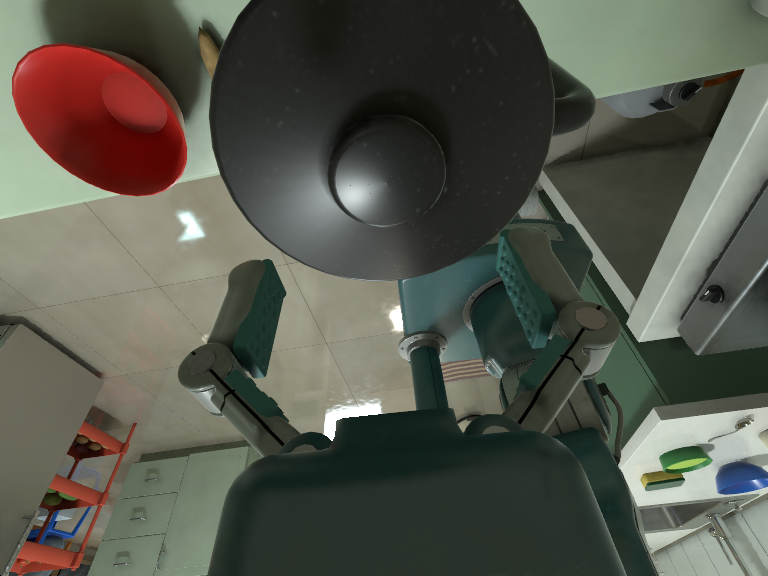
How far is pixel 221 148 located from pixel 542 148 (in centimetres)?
13.7

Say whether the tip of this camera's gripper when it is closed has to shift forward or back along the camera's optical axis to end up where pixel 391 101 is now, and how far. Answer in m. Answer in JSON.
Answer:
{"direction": "forward", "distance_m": 0.023}

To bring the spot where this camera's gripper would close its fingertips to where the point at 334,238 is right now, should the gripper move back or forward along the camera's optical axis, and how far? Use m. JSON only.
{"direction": "forward", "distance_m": 0.070}

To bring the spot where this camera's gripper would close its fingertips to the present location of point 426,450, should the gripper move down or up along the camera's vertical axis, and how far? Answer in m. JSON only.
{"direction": "down", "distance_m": 0.034}

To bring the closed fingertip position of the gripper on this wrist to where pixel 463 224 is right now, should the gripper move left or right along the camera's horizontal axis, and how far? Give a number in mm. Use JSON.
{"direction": "right", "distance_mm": 39}

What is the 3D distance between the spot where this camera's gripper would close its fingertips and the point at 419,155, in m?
0.053

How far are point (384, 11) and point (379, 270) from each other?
0.388ft

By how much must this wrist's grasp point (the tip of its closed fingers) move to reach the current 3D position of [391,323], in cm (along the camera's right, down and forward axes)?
(3.9, 19.5, 183.6)

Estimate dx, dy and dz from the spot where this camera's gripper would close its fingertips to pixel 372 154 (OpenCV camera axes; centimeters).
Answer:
(-0.5, -4.3, 2.6)

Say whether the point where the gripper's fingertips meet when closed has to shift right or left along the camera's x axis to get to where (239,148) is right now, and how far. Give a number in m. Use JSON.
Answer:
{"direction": "left", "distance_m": 0.061}

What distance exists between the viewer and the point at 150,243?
150.1 cm

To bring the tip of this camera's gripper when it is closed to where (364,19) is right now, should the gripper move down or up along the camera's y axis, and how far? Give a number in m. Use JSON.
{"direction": "up", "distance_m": 0.082}

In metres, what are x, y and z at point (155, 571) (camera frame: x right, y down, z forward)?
(-1.427, 1.771, 2.322)

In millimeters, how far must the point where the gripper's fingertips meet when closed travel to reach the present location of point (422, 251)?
83

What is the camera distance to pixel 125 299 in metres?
1.718

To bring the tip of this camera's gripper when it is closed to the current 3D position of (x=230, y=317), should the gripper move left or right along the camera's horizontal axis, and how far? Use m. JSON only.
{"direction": "left", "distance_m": 0.042}

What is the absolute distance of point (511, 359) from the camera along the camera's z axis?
0.518 meters

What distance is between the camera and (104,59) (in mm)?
298

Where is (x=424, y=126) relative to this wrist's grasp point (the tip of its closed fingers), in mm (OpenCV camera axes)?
(15, -56, 29)

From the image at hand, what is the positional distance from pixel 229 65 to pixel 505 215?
0.136 m
